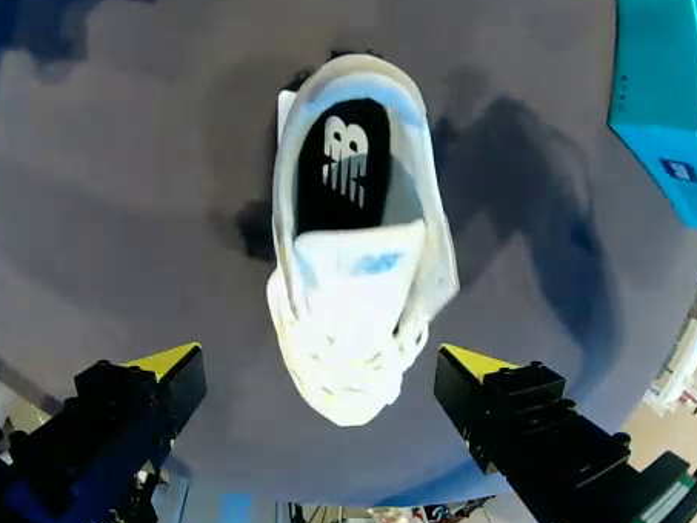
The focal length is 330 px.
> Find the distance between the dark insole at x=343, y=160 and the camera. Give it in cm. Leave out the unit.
20.1
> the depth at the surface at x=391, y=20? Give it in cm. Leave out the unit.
20.5
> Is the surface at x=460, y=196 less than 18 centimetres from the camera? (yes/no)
No
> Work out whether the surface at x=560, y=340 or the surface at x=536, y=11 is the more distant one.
surface at x=560, y=340
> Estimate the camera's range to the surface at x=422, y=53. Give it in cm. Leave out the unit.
21.8
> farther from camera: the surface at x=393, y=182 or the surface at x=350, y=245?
surface at x=393, y=182
